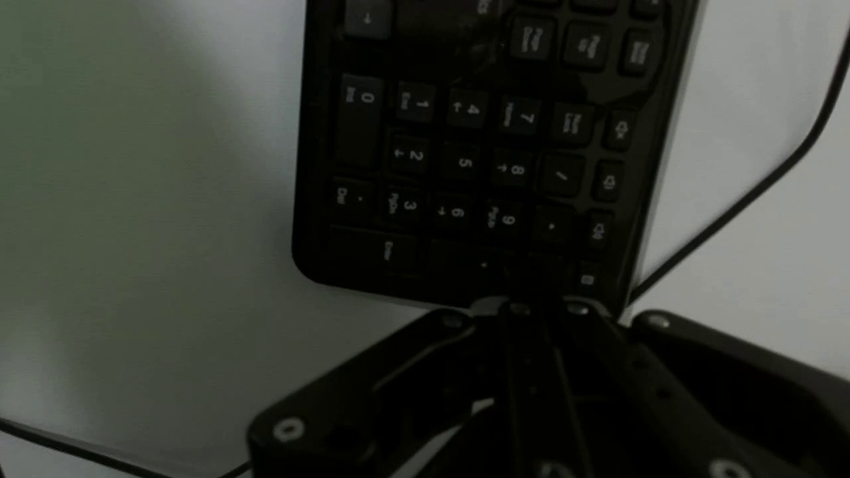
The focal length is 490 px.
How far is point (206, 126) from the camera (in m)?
0.20
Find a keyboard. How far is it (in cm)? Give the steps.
Pixel: (488, 103)
Opposite edges: (299, 139), (660, 157)
Size in pixels = sqrt((660 - 299)^2 + (157 - 139)^2) = 361 px
Real size ≈ 13.6 cm
Depth = focal length * real size / size in pixels = 490 * 13.6 / 361 = 18.5 cm
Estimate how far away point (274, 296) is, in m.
0.21
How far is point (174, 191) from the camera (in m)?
0.20
